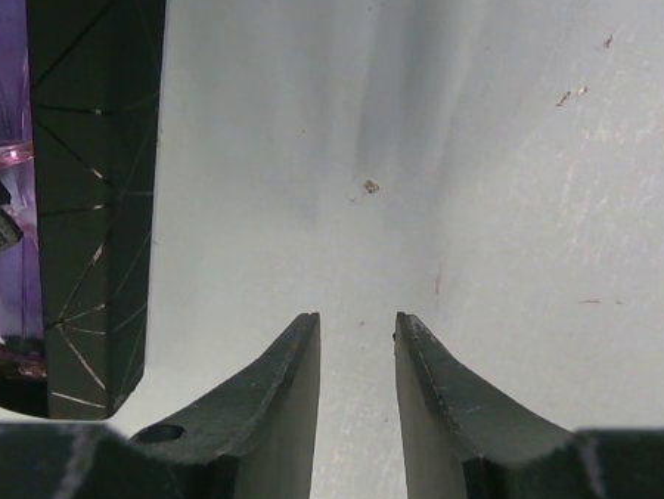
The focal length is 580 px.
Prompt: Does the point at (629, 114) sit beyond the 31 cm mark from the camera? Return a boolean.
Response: false

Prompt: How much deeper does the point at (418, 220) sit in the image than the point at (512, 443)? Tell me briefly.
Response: By about 9.9 cm.

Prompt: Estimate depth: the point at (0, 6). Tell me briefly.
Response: Around 14.8 cm.

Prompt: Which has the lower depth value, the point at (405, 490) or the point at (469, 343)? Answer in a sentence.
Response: The point at (469, 343) sits closer.

